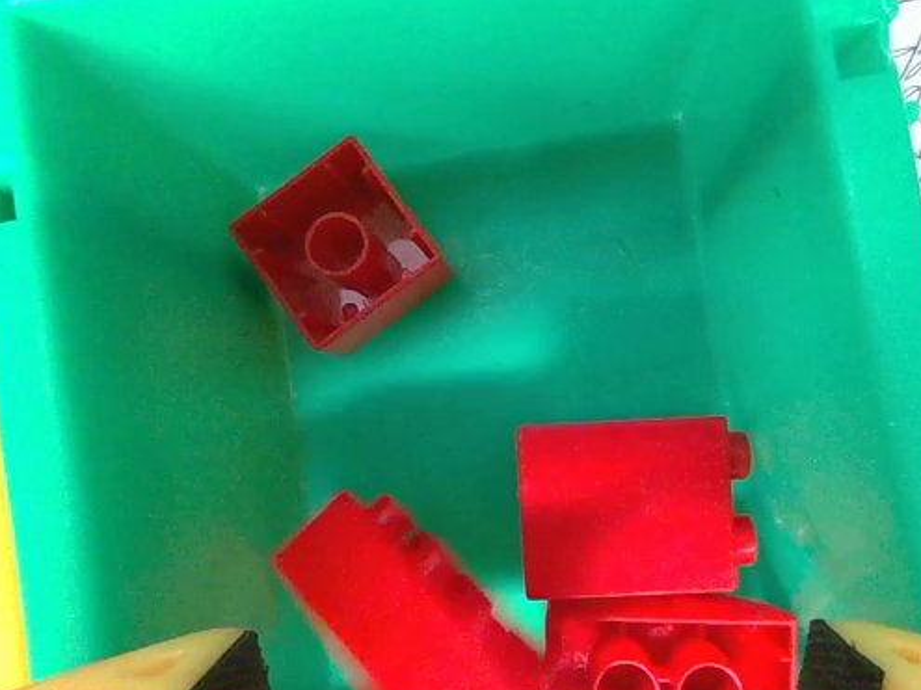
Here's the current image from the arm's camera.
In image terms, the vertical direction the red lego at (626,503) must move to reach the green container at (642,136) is up.
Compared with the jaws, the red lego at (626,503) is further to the right in the image.
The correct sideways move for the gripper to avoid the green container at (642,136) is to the left.
